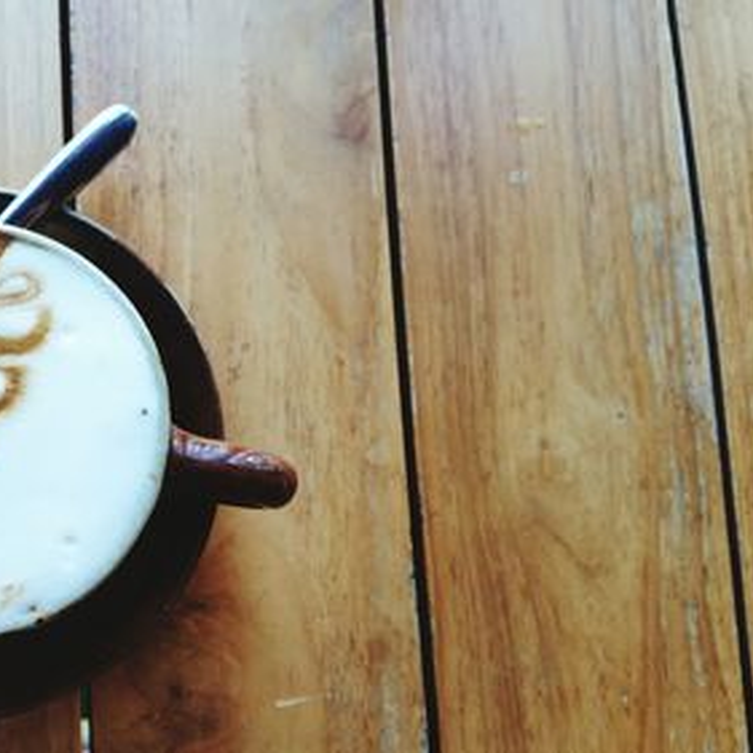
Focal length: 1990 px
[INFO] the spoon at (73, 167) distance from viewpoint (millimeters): 493
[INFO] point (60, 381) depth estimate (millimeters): 459
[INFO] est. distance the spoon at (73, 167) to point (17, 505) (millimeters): 91
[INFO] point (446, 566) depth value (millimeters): 520
